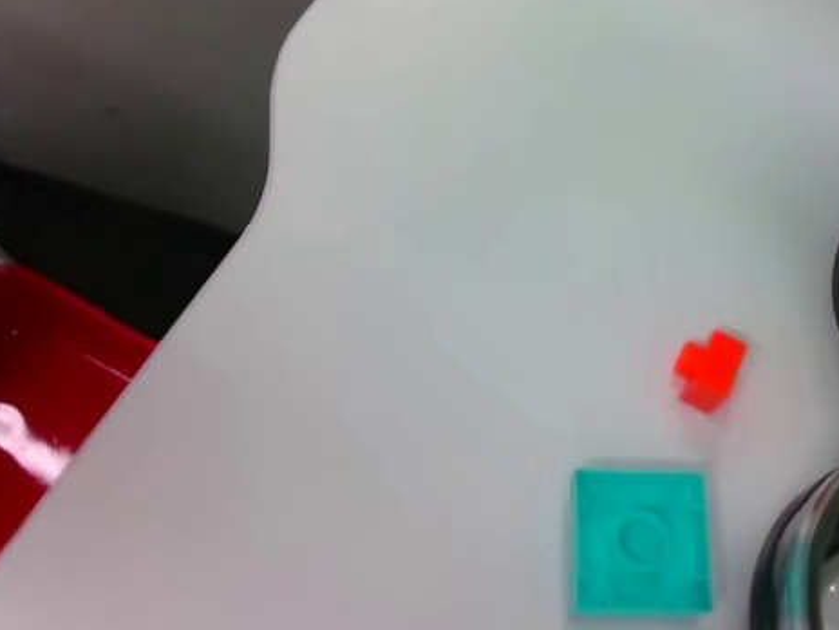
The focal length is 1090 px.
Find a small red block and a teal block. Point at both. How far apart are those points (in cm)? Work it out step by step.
Small red block: at (709, 368), depth: about 27.3 cm
Teal block: at (642, 542), depth: about 25.8 cm
Difference across the image: about 4.2 cm
Depth difference = 27.3 - 25.8 = 1.5 cm
Total distance = sqrt(difference across the image^2 + depth difference^2) = sqrt(4.2^2 + 1.5^2) = 4.5 cm
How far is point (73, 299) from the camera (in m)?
0.678
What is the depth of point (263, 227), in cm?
28.2
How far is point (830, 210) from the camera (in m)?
0.314
